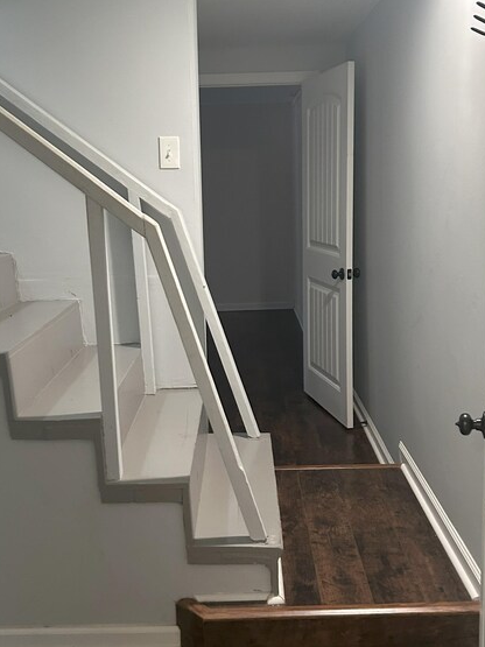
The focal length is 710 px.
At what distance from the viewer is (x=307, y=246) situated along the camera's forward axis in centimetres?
453

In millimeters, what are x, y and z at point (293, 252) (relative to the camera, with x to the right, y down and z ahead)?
(533, -749, 7471)

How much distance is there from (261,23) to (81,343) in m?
2.02

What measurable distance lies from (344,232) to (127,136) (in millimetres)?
1356

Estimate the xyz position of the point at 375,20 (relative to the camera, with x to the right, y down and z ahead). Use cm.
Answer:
(66, -149, 347)

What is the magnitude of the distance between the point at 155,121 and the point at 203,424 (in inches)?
49.6

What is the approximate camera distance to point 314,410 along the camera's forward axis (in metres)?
4.29

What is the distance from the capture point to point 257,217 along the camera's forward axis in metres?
7.42

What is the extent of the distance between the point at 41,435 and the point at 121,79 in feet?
5.06

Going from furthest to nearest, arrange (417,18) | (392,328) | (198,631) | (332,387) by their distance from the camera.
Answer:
(332,387) → (392,328) → (417,18) → (198,631)

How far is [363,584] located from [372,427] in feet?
5.36

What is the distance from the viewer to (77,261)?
9.97 ft

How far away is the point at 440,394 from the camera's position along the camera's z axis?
257 centimetres

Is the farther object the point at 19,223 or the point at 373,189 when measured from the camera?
the point at 373,189

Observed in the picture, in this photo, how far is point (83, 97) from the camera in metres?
2.90

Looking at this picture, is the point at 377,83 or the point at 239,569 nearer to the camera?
the point at 239,569

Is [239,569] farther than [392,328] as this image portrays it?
No

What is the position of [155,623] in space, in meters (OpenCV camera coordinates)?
(-0.27, 0.92, 2.21)

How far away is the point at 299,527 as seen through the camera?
8.80ft

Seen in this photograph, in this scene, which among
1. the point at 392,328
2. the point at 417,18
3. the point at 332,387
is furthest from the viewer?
the point at 332,387

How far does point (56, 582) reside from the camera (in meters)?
2.21

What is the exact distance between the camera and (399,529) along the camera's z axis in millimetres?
2634

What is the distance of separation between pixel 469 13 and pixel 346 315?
1959mm
